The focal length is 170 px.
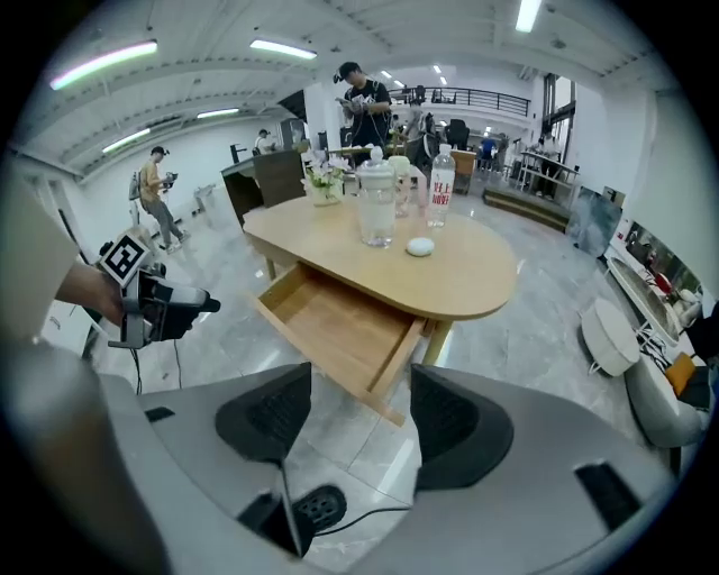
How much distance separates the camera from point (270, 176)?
117.6 cm

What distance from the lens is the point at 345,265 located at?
34.3 cm

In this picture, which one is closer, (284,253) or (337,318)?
(337,318)

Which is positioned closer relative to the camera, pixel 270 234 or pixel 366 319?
pixel 366 319

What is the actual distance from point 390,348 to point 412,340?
77mm

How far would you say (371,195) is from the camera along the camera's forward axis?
0.320 m

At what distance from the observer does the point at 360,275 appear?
12.45 inches

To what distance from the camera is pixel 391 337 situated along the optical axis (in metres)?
0.334

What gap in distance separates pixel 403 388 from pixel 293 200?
101.6 cm

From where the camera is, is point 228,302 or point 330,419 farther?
point 228,302

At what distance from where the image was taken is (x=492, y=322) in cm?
70.3

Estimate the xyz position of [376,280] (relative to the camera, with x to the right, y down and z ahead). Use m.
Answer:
(0.030, -0.007, 0.304)

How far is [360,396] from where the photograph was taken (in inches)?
7.85

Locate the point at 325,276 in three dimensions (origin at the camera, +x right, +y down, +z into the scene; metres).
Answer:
(-0.101, -0.021, 0.485)

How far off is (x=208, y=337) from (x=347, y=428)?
85.8 cm

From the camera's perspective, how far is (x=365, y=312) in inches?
15.14

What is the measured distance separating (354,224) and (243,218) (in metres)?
1.963

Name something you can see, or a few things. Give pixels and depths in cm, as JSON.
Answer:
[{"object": "drawer", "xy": [336, 330], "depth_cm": 35.6}]
